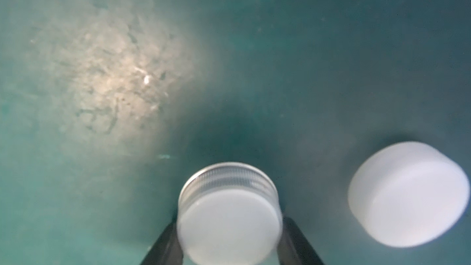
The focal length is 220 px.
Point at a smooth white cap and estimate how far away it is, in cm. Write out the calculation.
Location: (408, 193)
Opposite edges: (377, 151), (440, 235)
Apparent size = √((440 − 377)² + (235 − 151)²) = 105 px
Physical size ≈ 3.8 cm
Depth = focal length × physical size ÷ apparent size = 220 × 3.8 ÷ 105 = 8.0 cm
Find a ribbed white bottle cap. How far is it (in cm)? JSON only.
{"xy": [229, 224], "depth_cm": 7.8}
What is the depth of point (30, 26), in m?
0.063
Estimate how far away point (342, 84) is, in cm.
7.4
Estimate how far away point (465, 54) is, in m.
0.073
